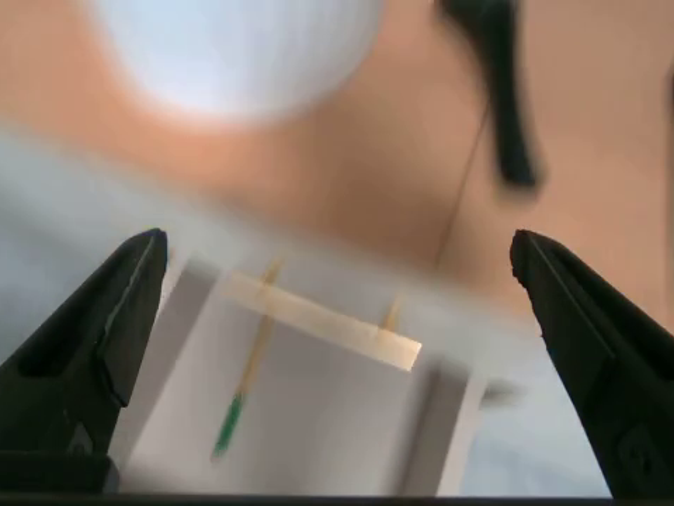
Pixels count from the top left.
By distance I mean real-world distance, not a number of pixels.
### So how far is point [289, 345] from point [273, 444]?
12.6 cm

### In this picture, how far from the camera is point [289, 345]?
61.8 cm

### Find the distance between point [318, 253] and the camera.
22.4 cm

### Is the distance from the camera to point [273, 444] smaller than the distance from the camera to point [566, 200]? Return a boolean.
false

